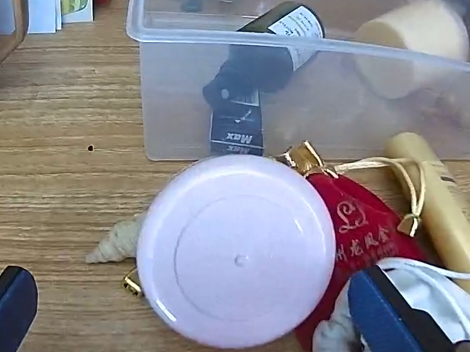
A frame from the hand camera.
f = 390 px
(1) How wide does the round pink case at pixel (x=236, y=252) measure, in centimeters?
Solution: 6.0 cm
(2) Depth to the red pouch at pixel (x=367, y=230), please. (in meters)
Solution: 0.148 m
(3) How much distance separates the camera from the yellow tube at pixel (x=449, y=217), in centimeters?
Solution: 14.0 cm
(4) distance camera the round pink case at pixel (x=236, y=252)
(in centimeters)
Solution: 10.9 cm
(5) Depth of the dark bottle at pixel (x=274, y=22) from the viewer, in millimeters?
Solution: 202 mm
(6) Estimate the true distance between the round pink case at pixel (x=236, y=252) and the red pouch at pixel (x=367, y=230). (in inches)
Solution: 2.8 in
